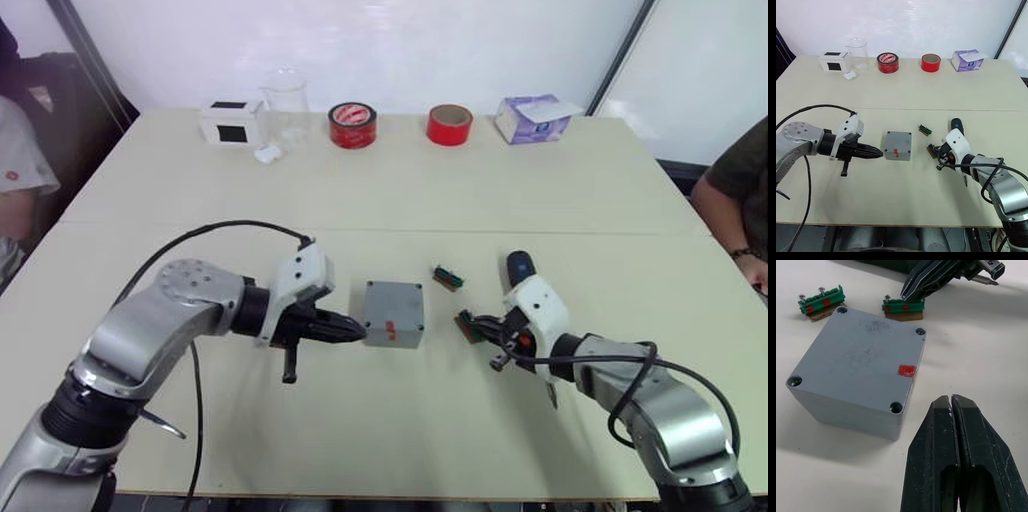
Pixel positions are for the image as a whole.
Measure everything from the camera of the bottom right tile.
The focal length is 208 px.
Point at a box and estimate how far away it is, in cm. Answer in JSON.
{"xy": [857, 392], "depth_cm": 12.4}
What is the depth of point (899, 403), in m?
0.125
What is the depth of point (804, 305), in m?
0.202
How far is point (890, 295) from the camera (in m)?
0.244
